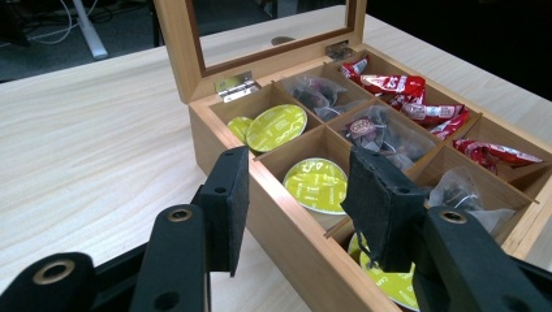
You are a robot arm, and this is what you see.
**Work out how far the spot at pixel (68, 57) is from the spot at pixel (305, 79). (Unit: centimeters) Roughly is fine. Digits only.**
167

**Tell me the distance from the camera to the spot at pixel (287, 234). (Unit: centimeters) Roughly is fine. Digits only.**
18

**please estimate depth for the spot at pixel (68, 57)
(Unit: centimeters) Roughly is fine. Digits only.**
145

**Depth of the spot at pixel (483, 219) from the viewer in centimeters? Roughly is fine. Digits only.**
19

